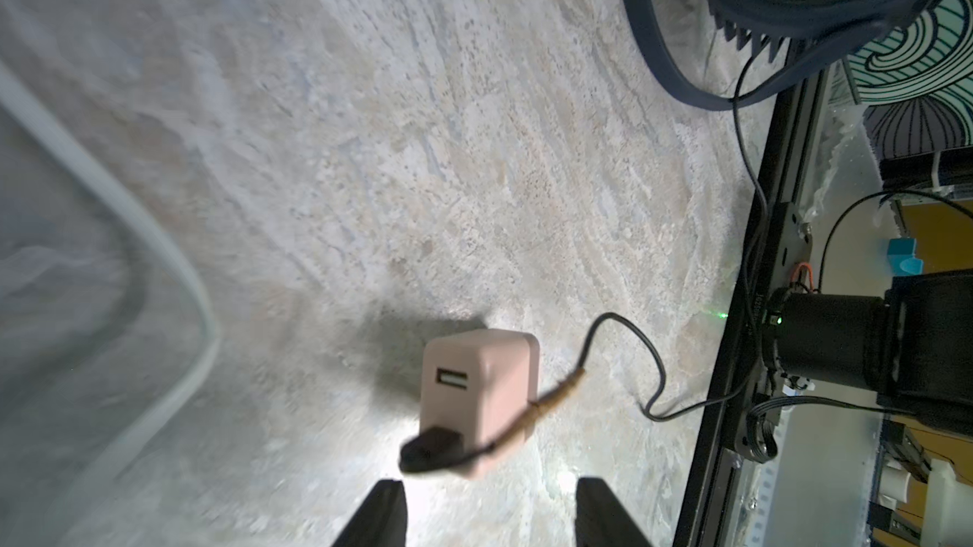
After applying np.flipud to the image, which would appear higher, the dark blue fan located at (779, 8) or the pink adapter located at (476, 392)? the pink adapter
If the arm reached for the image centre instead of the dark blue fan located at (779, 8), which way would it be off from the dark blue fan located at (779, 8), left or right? left
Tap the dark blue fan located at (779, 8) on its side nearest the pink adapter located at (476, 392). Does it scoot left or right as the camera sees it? right
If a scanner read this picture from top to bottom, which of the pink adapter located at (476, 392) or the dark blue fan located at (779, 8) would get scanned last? the pink adapter
